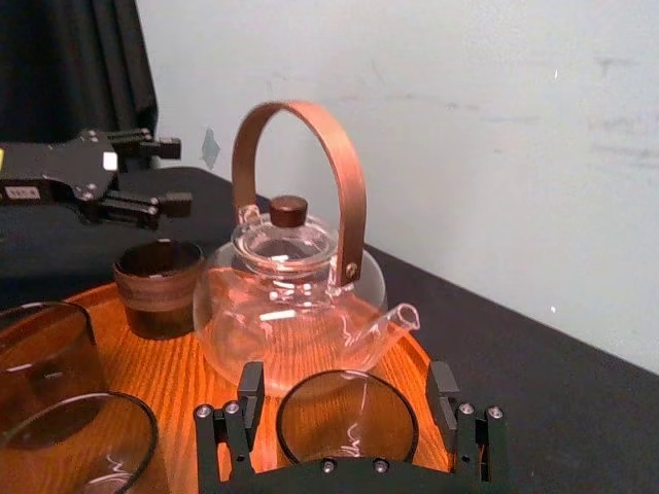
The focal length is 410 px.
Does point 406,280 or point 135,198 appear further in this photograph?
point 406,280

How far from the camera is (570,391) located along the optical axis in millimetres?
298

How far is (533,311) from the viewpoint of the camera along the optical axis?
386 mm

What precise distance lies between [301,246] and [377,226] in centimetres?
25.0

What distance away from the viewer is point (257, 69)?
60.1 cm

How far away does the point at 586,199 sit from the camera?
0.328 meters

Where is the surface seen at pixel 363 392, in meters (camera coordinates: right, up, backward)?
(0.017, -0.075, -0.217)

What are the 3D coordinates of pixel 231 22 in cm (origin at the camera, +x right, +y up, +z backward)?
(-15.5, 35.6, -61.9)

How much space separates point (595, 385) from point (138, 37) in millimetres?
988

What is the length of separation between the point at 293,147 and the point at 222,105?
207 mm

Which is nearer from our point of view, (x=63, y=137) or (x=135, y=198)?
(x=135, y=198)

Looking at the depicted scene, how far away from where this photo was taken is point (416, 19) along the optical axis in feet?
1.292

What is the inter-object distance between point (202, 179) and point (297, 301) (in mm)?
575

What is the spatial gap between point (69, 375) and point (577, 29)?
420 mm

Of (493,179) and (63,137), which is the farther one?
(63,137)

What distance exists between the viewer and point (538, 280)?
0.376 meters

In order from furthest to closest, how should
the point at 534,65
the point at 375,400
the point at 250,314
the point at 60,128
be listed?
1. the point at 60,128
2. the point at 534,65
3. the point at 250,314
4. the point at 375,400

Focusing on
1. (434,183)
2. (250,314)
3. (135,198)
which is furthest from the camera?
(434,183)

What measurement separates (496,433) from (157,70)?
95.0cm

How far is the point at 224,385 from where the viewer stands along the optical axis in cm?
28.8

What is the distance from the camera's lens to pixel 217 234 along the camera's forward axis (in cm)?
53.3

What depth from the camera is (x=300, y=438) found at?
216 mm

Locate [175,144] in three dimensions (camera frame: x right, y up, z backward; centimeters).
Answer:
(-14.0, 9.7, -36.1)
